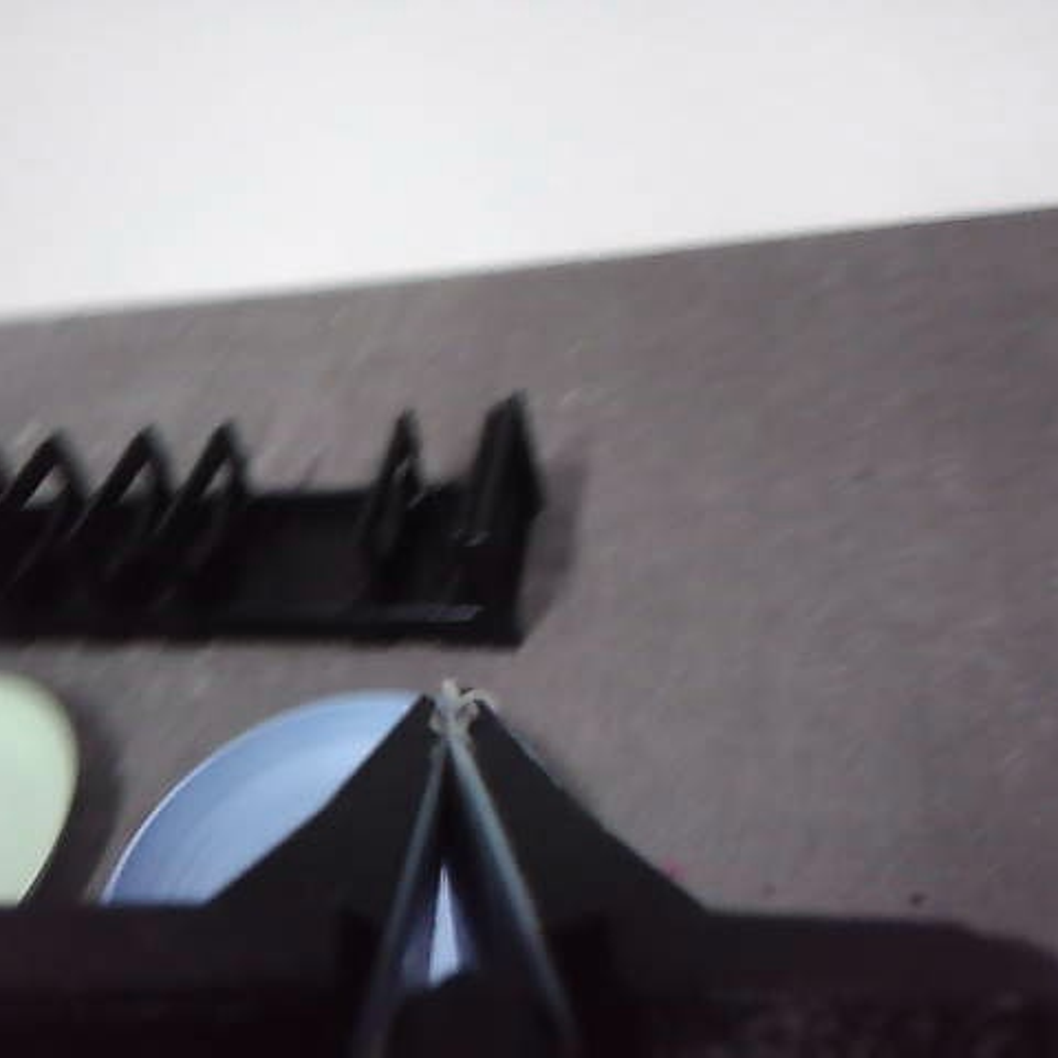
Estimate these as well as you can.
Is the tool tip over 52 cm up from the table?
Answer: no
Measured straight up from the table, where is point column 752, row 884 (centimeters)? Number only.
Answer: 0.0
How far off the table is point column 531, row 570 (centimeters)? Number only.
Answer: 0.0
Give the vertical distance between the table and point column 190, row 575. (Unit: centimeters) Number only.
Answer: 2.3
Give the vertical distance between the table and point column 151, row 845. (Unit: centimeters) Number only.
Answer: 2.1
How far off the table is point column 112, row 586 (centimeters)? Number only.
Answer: 2.8
